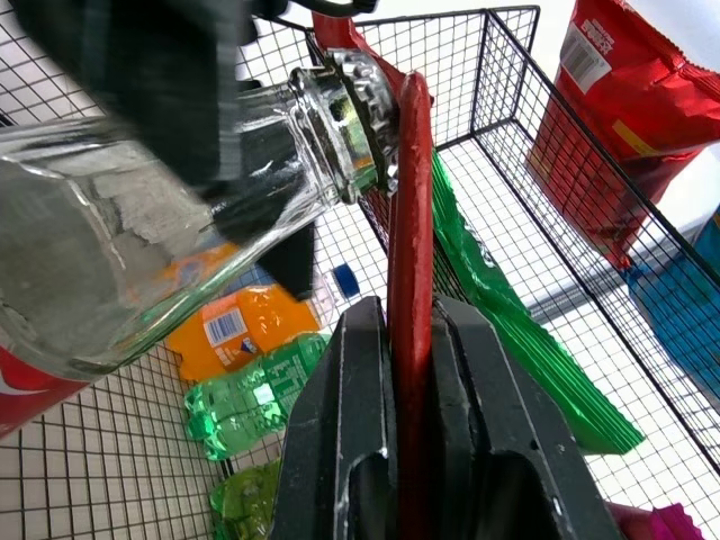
> Distance of the red bottle opener near (410, 203) from camera < 14 centimetres? It may not be in the frame, in which case answer "N/A".
Yes
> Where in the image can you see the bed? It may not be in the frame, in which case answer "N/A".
N/A
> What depth does the camera see the spot at (692, 302) at? Use centimetres. Roughly is fine. Spell it out.
Thirty-four centimetres
> camera distance: the spot at (450, 370) less than the spot at (248, 432)?
Yes
